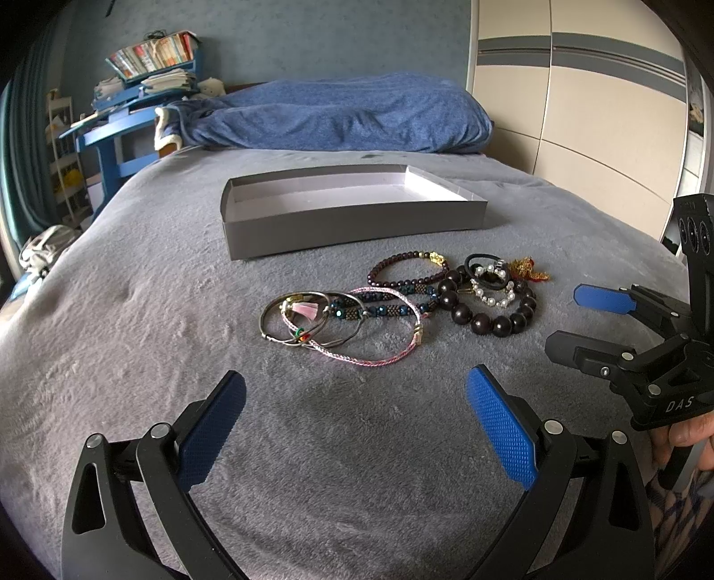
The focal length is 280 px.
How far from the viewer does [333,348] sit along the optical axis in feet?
0.50

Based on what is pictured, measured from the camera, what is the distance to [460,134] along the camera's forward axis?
0.90 m

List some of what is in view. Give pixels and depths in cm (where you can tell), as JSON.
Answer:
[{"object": "tray", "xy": [353, 219], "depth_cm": 23.7}, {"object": "bracelets", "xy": [402, 304]}]

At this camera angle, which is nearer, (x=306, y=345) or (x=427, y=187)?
(x=306, y=345)

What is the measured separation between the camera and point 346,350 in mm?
152

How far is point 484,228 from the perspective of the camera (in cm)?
31.5

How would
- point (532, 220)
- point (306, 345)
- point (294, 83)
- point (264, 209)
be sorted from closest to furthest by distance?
point (306, 345) < point (264, 209) < point (532, 220) < point (294, 83)

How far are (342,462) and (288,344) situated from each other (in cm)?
7.4

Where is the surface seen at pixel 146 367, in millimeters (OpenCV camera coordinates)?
(-126, 44, 125)

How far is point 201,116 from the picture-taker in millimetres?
782

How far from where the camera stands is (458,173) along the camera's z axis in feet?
2.04

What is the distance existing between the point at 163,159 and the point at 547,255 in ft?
3.00

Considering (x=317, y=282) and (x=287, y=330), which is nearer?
(x=287, y=330)

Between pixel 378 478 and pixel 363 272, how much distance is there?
0.508 feet

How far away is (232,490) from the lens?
0.268 feet

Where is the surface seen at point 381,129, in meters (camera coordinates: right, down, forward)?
(0.093, -0.641, 0.927)

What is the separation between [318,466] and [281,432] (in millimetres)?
23

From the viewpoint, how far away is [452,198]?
351mm
